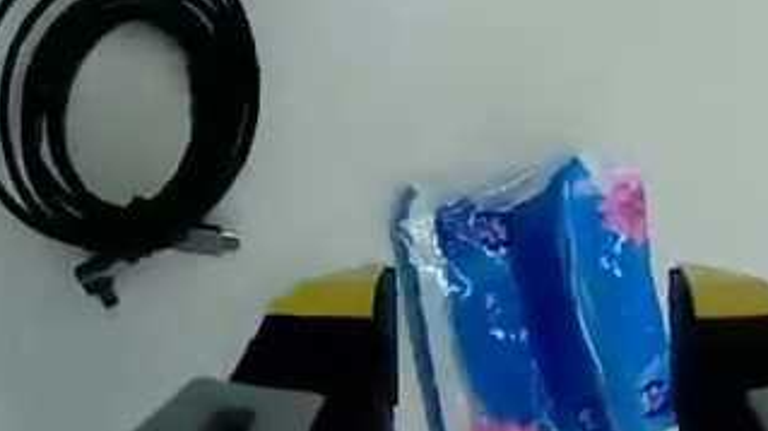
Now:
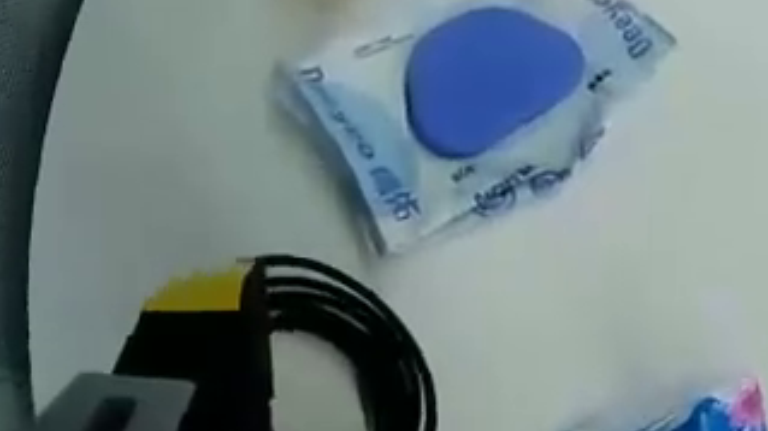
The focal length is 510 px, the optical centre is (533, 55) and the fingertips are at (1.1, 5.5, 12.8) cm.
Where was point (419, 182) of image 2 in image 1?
out of view
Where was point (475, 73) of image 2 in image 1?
out of view
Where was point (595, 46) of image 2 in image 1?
out of view
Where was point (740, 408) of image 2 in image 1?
[618, 209]
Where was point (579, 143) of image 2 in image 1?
out of view
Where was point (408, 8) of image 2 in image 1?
out of view
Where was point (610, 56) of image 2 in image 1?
out of view
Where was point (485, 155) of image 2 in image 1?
out of view
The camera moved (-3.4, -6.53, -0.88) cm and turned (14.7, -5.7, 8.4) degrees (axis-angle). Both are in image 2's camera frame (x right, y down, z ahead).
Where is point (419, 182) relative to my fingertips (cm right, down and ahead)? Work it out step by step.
In image 1: out of view, so can't triangulate
Depth ≈ 22.7 cm
Right of the camera ≈ -5.3 cm
Down from the camera ≈ 5.9 cm
Offset = (right, down, depth) - fingertips = (-5.3, 5.9, 22.7) - (1.1, 5.5, 12.8) = (-6.4, 0.4, 9.9) cm
Would the fingertips close on that exact spot? no
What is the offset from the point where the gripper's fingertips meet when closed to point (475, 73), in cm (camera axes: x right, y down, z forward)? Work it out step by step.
In image 1: out of view, so can't triangulate
Depth ≈ 27.1 cm
Right of the camera = (x - centre x) · depth / focal length = (475 - 533) · 27.1 / 510 = -3.1 cm
Down from the camera = (y - centre y) · depth / focal length = (73 - 55) · 27.1 / 510 = 1.0 cm
Offset = (right, down, depth) - fingertips = (-3.1, 1.0, 27.1) - (1.1, 5.5, 12.8) = (-4.2, -4.5, 14.3) cm
Would the fingertips close on that exact spot? no
